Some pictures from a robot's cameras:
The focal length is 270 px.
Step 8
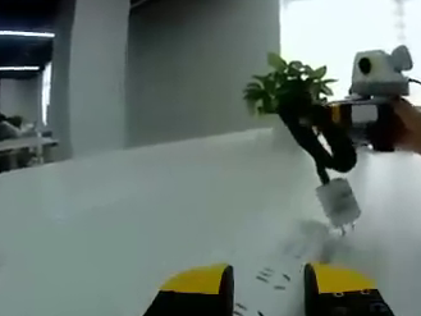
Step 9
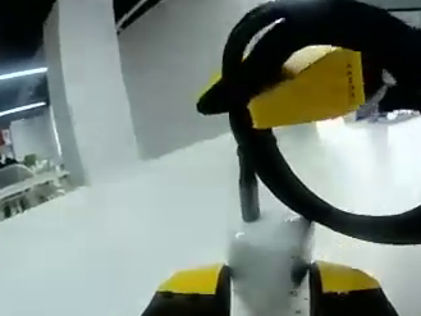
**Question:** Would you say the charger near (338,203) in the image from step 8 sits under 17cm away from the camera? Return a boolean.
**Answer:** False

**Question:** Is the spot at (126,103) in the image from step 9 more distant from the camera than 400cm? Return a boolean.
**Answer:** False

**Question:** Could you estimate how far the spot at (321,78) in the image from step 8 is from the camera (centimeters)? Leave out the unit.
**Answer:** 96.8

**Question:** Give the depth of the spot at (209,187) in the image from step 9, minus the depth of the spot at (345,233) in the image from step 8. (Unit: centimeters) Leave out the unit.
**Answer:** 22.4

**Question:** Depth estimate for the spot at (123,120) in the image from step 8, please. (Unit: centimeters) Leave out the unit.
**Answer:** 289.0

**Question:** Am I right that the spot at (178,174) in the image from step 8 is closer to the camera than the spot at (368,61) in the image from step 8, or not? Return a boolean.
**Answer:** False

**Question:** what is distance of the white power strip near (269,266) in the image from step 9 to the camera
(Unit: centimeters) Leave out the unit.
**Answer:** 11.1

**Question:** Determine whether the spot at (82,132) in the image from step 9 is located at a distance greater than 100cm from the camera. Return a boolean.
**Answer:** True

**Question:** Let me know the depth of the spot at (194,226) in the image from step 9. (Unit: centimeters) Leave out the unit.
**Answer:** 33.9

